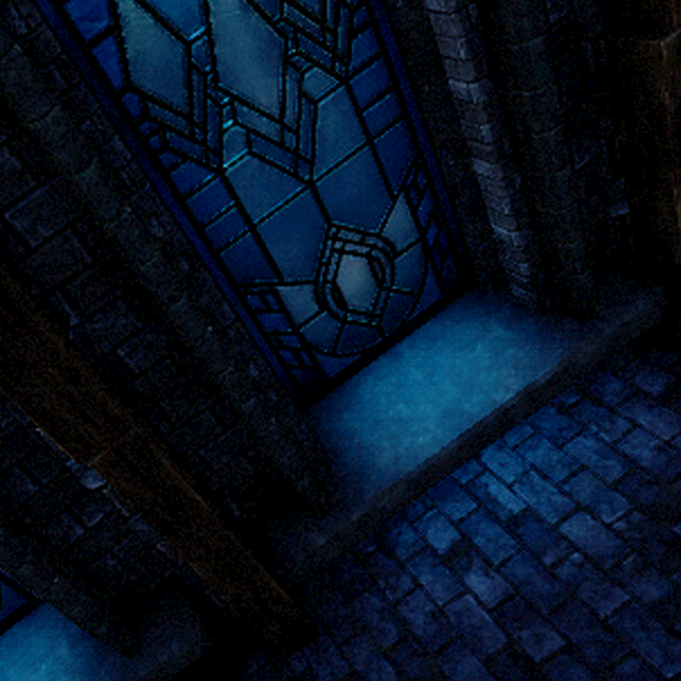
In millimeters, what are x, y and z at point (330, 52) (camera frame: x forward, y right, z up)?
(3466, -73, 1248)

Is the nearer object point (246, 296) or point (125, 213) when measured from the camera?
point (125, 213)

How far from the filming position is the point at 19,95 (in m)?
2.29

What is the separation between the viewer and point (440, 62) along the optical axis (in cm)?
363

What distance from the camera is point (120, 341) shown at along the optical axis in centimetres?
307

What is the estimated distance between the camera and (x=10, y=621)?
3840mm

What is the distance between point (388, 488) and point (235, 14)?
2.28 meters

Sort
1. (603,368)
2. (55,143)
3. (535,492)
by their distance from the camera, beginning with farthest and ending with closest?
(603,368)
(535,492)
(55,143)

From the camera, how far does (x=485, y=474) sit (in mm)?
4310

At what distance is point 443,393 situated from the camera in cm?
402

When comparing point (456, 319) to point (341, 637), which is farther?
point (456, 319)

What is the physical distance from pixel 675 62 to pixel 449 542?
2.48 metres

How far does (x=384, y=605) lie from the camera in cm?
390

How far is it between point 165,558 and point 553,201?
258 centimetres

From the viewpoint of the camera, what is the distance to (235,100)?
3.33 meters

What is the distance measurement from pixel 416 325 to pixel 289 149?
1.35m

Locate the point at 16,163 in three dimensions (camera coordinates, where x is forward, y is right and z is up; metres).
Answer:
(2.61, -1.18, 0.62)

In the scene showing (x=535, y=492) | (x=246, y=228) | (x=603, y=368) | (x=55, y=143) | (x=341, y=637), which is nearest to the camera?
(x=55, y=143)

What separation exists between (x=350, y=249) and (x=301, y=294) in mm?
349

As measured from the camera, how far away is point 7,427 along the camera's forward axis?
2967 mm

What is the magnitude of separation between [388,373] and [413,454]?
0.60m

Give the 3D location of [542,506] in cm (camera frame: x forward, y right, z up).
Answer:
(402, 109, -94)
